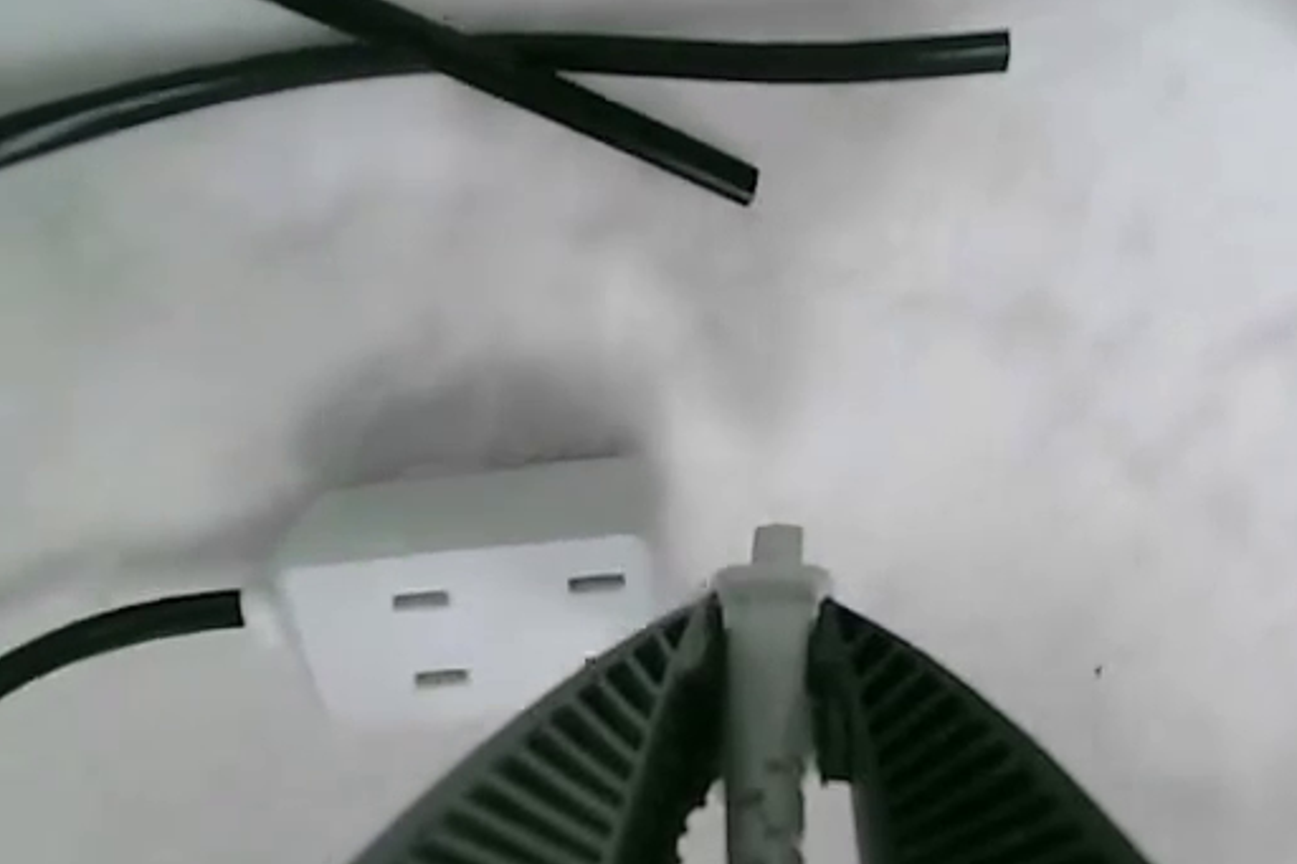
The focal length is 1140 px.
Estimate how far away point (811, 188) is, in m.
0.152
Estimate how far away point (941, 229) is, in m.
0.156
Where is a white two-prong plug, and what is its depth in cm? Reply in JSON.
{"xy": [763, 692], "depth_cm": 12.4}
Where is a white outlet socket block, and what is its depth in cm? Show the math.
Location: (467, 581)
Endpoints: (285, 623), (659, 575)
Apparent span = sqrt((659 - 285)**2 + (623 - 575)**2) = 377 px
Real span ~ 5.0 cm
Depth = focal length * real span / apparent span = 1140 * 5.0 / 377 = 15.1 cm
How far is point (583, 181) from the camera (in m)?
0.148
